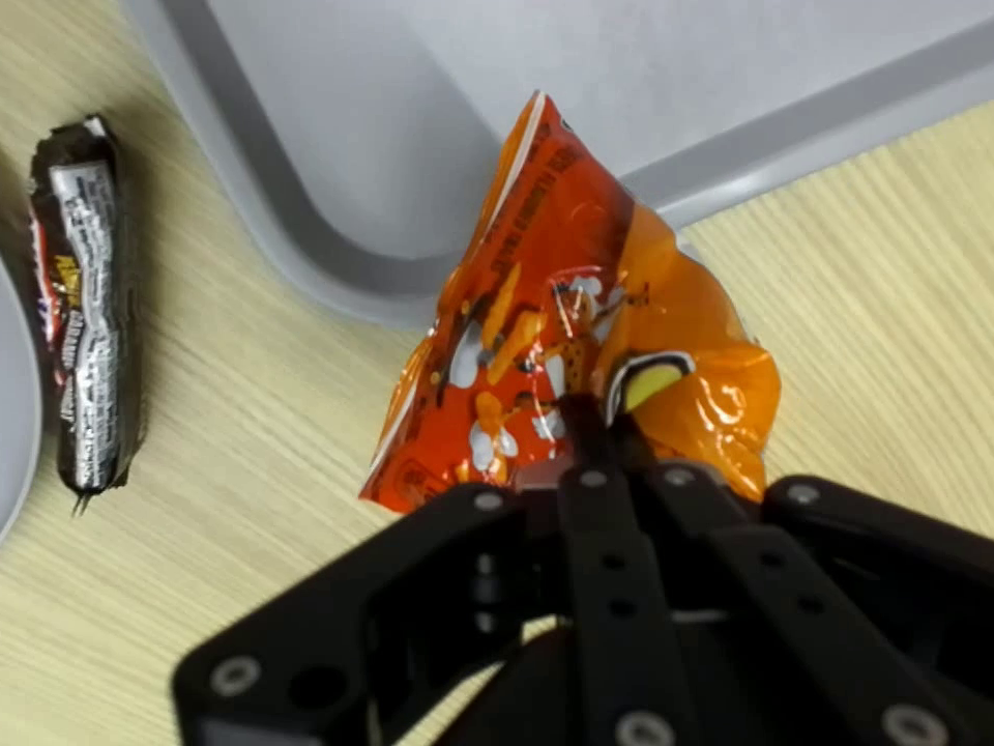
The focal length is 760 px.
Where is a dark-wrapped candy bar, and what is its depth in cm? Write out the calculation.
Position in the image: (87, 312)
Opposite edges: (76, 122), (101, 493)
Size in pixels = sqrt((101 - 76)^2 + (493 - 122)^2) = 372 px
Real size: about 12.5 cm
Depth = focal length * real size / size in pixels = 760 * 12.5 / 372 = 25.5 cm
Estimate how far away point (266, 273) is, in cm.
26.8
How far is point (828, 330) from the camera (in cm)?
29.8
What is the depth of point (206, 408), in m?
0.289
